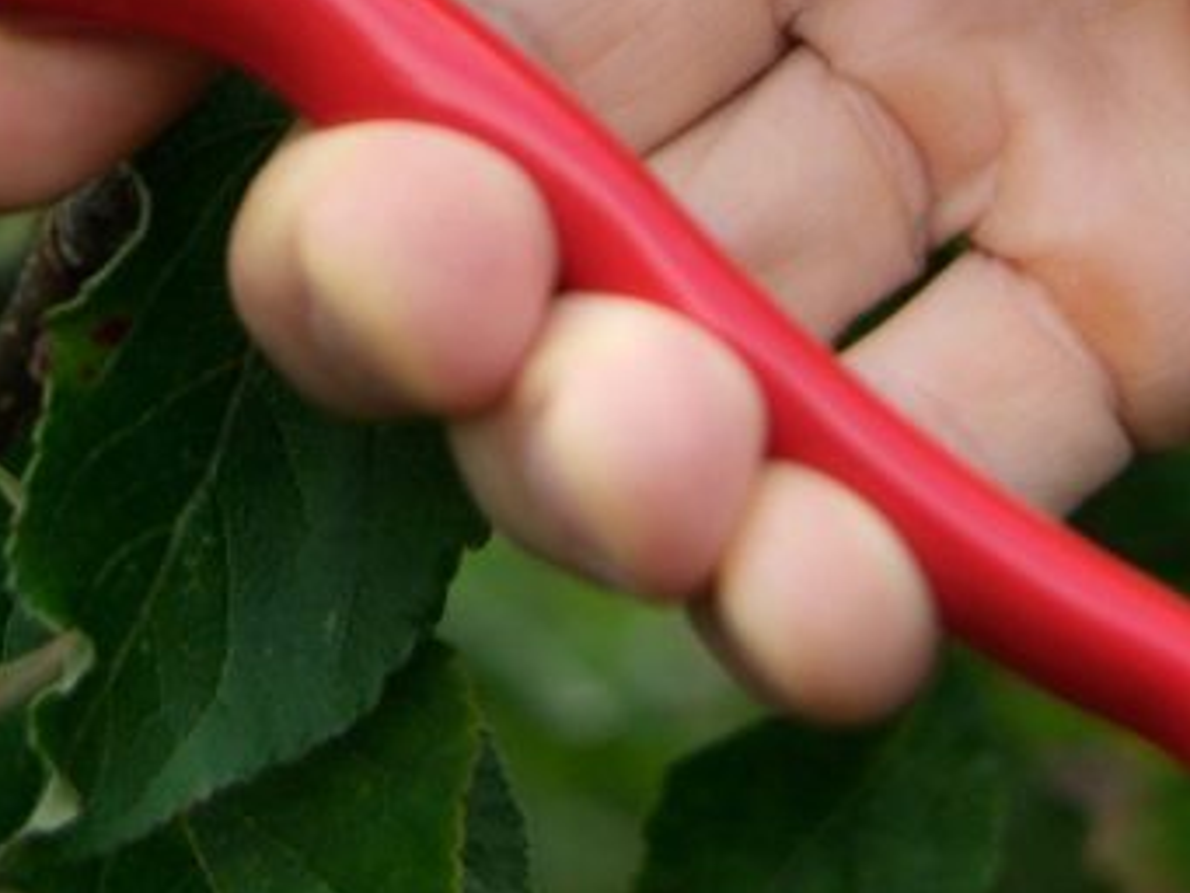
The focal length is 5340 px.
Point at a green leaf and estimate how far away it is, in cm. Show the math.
Position in the image: (211, 524)
Endpoints: (197, 116), (225, 783)
Apparent size = sqrt((225 - 197)^2 + (783 - 116)^2) = 668 px
Physical size ≈ 4.9 cm
Depth = focal length * physical size / apparent size = 5340 * 4.9 / 668 = 39.2 cm
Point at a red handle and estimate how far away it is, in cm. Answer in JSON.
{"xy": [643, 245], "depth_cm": 38.0}
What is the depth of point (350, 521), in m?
0.402
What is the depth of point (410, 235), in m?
0.372
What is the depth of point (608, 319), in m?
0.376
